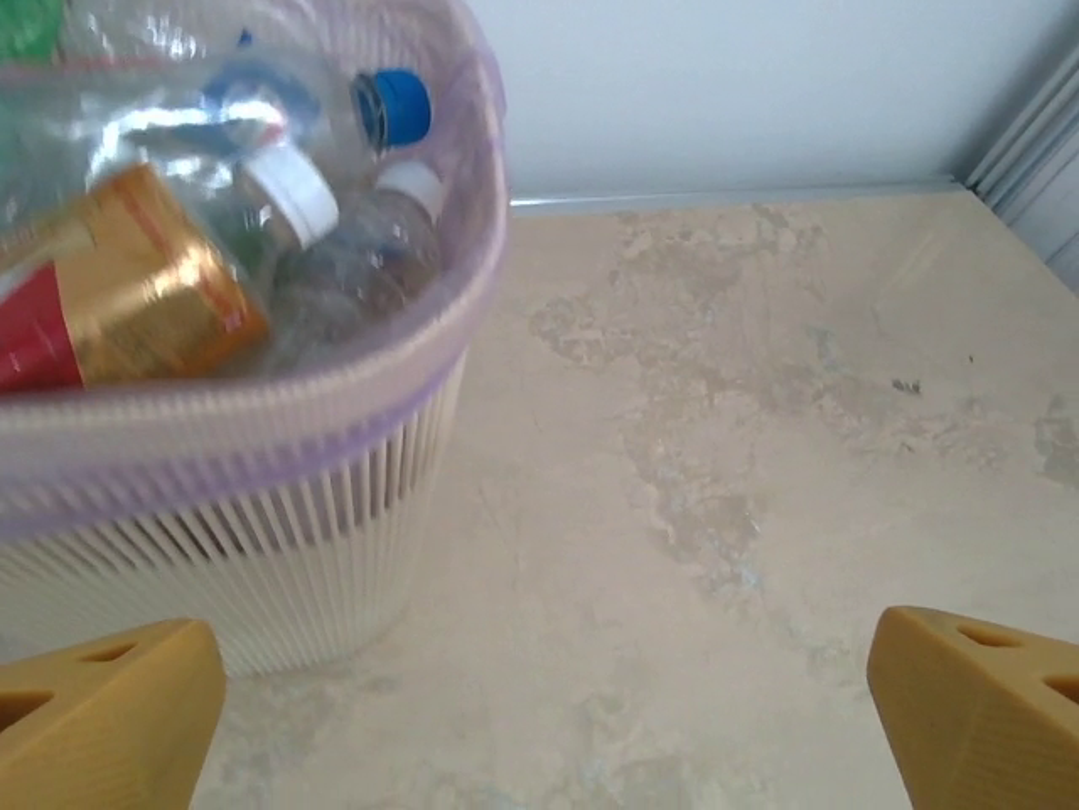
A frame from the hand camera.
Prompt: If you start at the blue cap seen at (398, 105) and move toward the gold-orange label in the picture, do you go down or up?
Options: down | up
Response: down

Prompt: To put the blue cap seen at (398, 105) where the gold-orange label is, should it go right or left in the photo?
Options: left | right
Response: left

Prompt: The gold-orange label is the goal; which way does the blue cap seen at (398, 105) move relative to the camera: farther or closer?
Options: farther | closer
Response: closer

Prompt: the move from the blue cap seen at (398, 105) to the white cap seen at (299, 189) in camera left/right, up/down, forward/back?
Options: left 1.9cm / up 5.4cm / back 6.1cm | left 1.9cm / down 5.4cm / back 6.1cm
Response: left 1.9cm / down 5.4cm / back 6.1cm

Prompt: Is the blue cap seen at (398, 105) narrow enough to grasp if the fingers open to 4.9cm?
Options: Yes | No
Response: Yes

